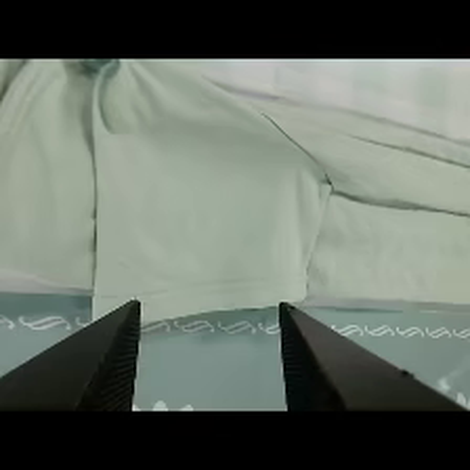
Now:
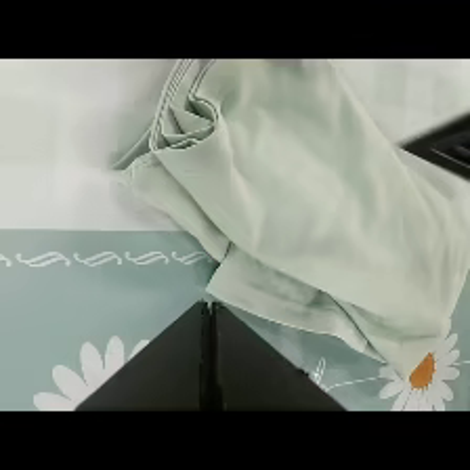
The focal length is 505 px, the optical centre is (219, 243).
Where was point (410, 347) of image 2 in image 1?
out of view
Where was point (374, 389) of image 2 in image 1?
out of view
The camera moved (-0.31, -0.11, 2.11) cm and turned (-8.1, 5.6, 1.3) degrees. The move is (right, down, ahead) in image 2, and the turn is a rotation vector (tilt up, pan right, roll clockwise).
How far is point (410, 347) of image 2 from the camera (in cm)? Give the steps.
In image 1: out of view, so can't triangulate
Depth ≈ 48.1 cm
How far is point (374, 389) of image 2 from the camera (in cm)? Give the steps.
In image 1: out of view, so can't triangulate
Depth ≈ 46.0 cm
